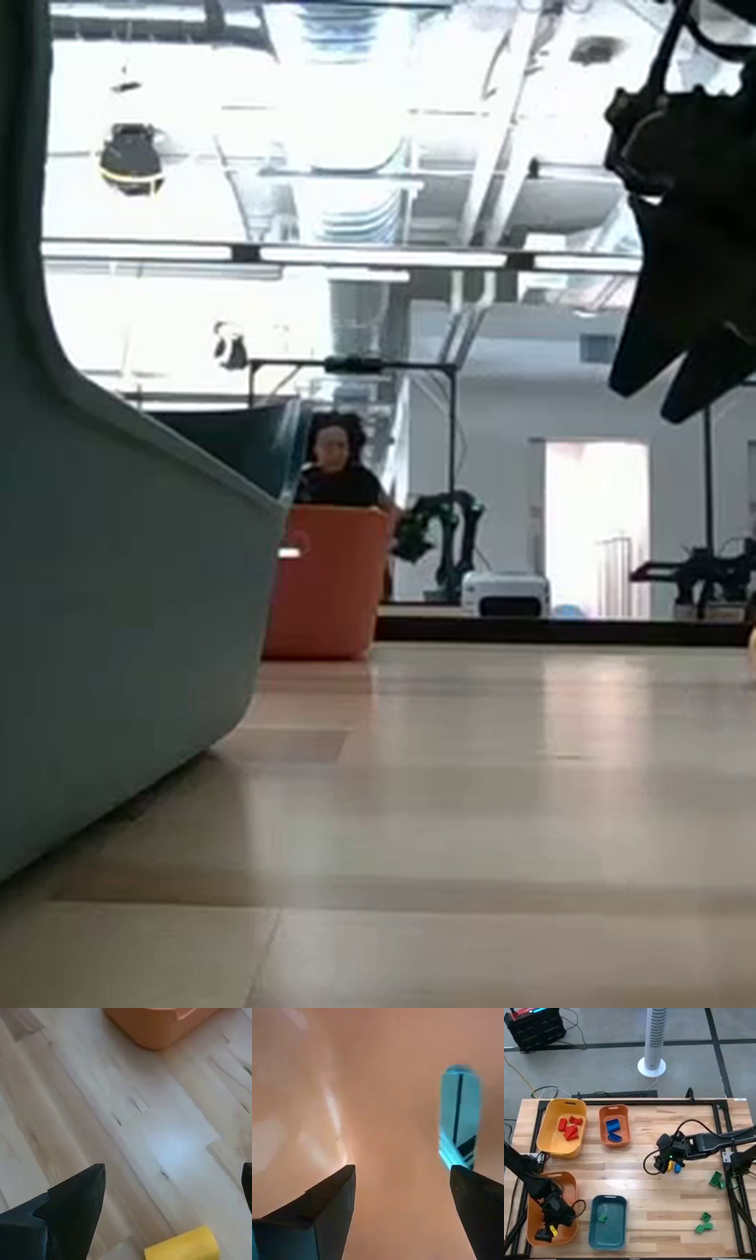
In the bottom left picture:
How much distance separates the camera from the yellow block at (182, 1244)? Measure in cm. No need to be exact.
19cm
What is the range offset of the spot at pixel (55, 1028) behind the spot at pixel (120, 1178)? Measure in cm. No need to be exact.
6cm
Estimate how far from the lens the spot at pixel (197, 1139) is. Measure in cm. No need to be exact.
24cm
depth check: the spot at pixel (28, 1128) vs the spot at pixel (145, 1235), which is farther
the spot at pixel (28, 1128)
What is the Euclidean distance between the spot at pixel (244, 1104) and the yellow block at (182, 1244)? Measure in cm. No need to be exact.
17cm
